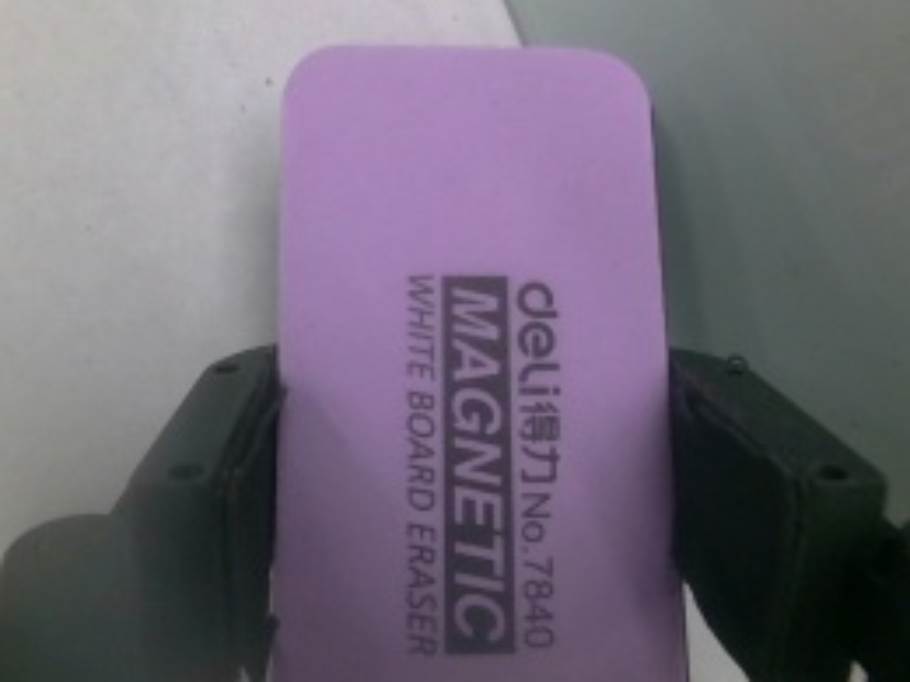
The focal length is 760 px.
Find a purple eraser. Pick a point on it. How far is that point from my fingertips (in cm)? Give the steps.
Where the fingertips would meet: pixel (461, 400), depth ≈ 11.2 cm
Purple eraser: pixel (481, 638), depth ≈ 7.8 cm
Forward = object depth − fingertip depth = 7.8 − 11.2 = -3.4 cm
Right of the fingertips ≈ -0.1 cm
Down from the fingertips ≈ 2.2 cm
Straight-line distance = √(forward² + right² + down²) = √((-3.4)² + (-0.1)² + 2.2²) = 4.1 cm
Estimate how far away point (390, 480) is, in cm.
8.0
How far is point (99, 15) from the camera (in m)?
0.130
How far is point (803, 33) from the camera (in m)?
0.094
